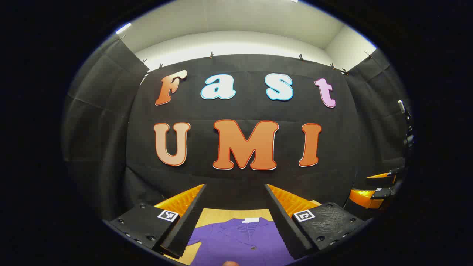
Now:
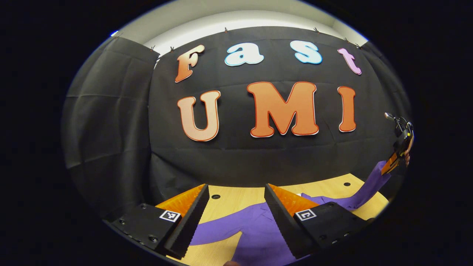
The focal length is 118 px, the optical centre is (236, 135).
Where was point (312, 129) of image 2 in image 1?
[269, 165]
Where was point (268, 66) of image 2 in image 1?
[238, 102]
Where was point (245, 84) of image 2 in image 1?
[213, 119]
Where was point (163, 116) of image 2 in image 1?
[140, 135]
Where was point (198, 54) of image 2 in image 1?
[180, 79]
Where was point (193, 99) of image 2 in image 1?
[167, 126]
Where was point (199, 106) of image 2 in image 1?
[171, 134]
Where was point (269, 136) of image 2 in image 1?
[229, 169]
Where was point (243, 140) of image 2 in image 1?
[207, 169]
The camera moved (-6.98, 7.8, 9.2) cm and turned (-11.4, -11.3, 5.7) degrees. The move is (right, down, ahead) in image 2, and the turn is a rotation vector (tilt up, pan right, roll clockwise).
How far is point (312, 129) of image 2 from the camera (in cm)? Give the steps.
Match in image 1: (269, 165)
Lens distortion: too large to triangulate
Depth: about 55.1 cm
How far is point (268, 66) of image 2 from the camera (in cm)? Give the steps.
Match in image 1: (238, 102)
Lens distortion: too large to triangulate
Depth: about 55.3 cm
